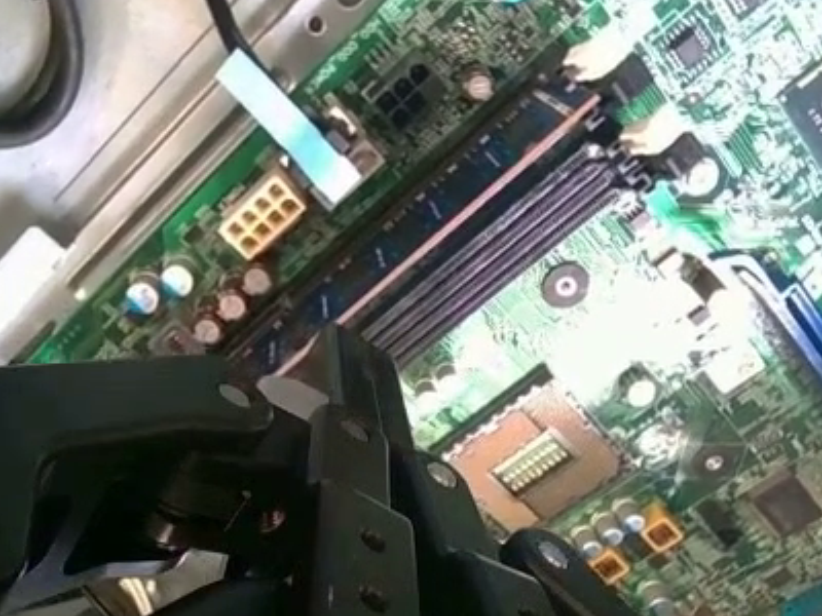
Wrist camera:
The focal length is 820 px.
Operator: how long the small pale connector seen at [253, 222] in real life
Robot: 20 millimetres
Operator: I'm about to grab the small pale connector seen at [253, 222]. How wide is it?
Robot: 12 millimetres
Operator: Let me know the depth of the motherboard seen at [652, 226].
Robot: 196 millimetres
Operator: What is the Euclidean distance between the small pale connector seen at [253, 222] and the motherboard seen at [652, 226]?
Robot: 96 millimetres
